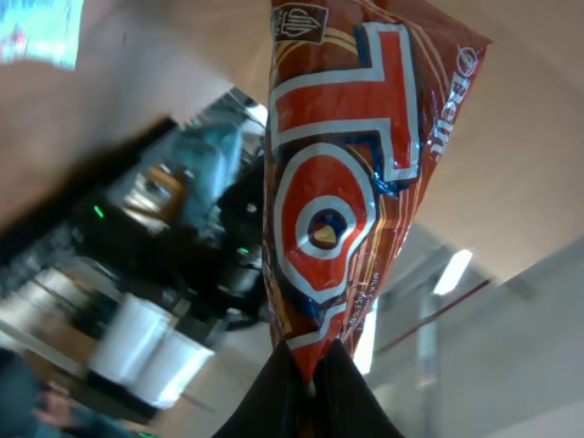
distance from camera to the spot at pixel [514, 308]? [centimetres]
I'd say 301.4 centimetres.
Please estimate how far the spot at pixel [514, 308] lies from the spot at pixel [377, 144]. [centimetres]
Roughly 347.5 centimetres.
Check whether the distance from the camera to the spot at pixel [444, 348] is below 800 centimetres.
yes
